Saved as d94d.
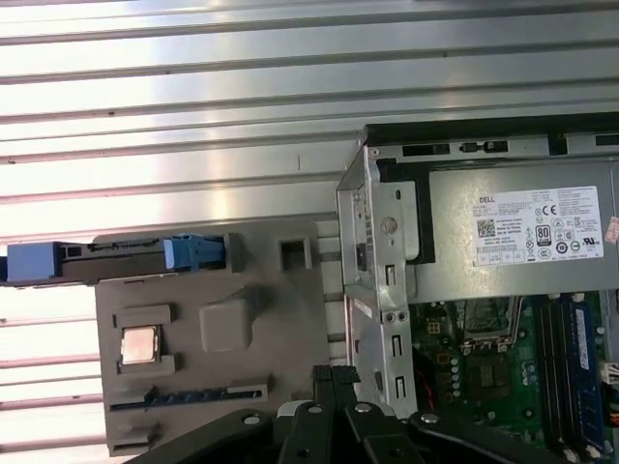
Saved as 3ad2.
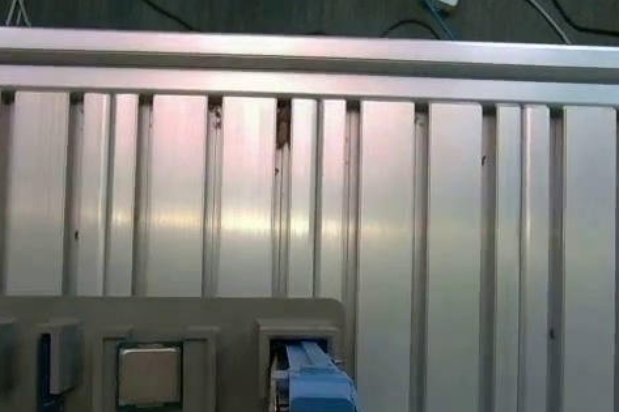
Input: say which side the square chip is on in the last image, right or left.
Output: left
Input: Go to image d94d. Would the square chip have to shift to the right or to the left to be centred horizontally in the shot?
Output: left
